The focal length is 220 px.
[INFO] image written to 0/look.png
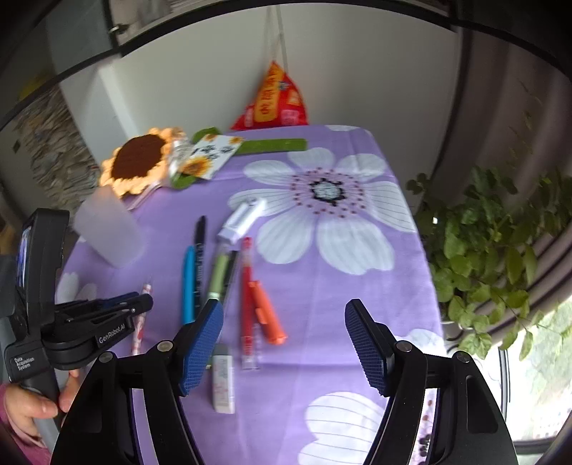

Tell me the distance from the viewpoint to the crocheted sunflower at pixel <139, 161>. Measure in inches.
About 12 inches from the camera.
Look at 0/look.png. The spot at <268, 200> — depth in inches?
The depth is 11 inches.
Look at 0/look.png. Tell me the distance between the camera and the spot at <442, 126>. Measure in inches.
Roughly 21 inches from the viewpoint.
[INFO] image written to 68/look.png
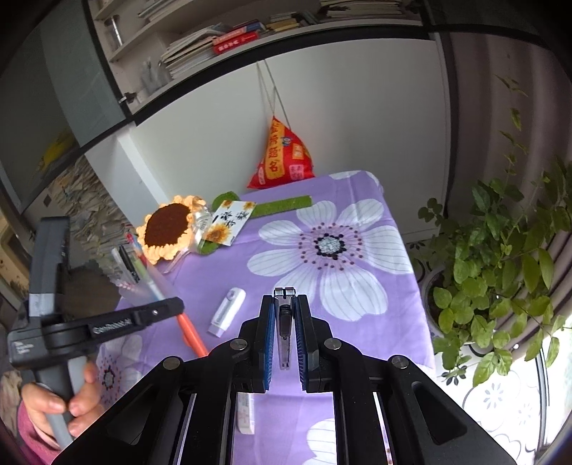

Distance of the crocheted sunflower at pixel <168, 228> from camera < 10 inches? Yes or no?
No.
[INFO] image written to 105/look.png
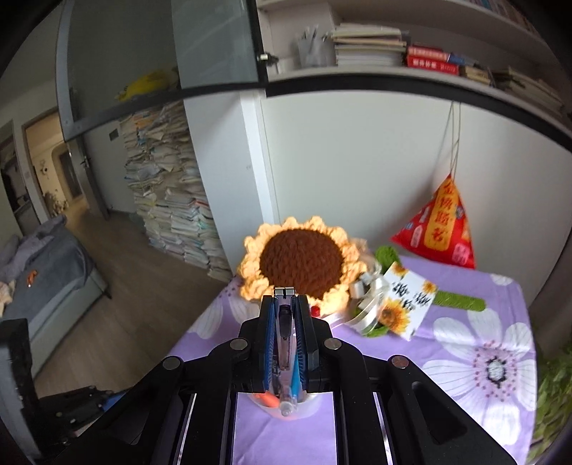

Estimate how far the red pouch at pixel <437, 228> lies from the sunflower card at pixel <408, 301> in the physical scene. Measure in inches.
approx 8 inches
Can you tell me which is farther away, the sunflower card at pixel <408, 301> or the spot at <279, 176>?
The spot at <279, 176> is further away.
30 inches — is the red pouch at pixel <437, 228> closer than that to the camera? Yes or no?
Yes.
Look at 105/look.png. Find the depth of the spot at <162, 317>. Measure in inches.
Maybe 38 inches.
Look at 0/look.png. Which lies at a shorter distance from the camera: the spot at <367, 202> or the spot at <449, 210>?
The spot at <367, 202>, it seems.
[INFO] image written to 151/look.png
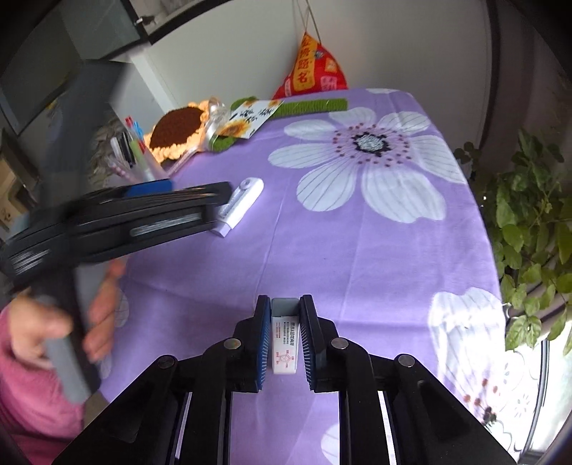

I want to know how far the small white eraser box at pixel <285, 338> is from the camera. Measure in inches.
I'd estimate 5 inches.
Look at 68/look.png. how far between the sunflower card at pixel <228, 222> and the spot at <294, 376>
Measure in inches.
Around 12 inches.
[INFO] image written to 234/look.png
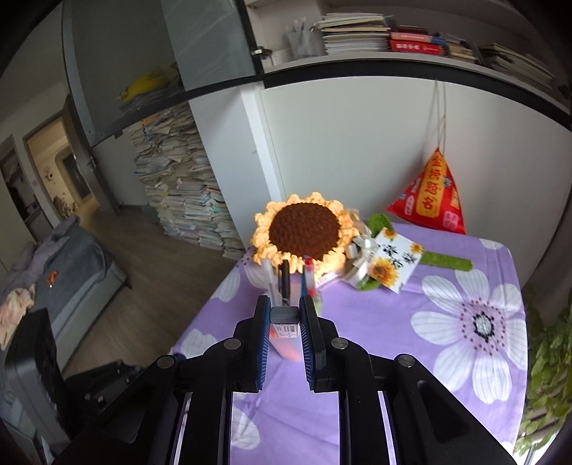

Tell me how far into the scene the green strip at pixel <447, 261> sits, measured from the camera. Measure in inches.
Its depth is about 12 inches.
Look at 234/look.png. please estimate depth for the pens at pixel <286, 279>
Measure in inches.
Around 10 inches.
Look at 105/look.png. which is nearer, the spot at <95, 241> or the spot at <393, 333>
The spot at <393, 333> is nearer the lens.
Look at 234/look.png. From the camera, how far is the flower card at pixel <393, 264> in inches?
Estimated at 13 inches.
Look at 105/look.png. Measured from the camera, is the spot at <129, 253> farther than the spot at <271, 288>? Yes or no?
Yes.
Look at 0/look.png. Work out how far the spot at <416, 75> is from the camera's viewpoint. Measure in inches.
The spot at <416, 75> sits about 16 inches away.
